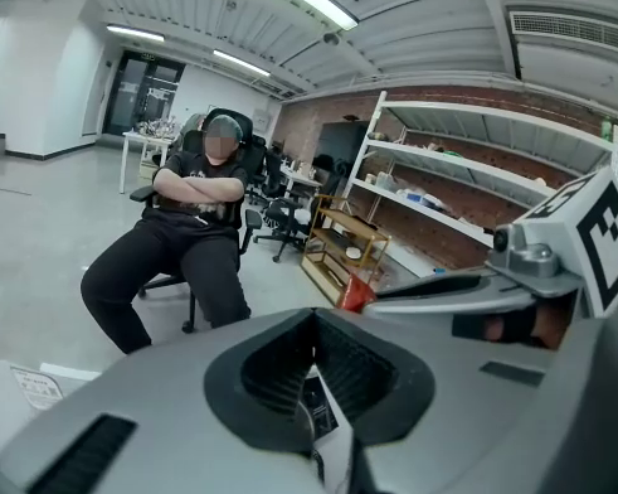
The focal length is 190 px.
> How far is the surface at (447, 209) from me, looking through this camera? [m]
1.244
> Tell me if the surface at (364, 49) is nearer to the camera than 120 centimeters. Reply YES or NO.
NO
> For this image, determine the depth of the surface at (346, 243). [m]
1.715
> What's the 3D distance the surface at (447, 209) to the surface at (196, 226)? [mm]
1648
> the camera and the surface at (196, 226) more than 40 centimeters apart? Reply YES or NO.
YES
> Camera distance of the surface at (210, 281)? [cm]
64.6
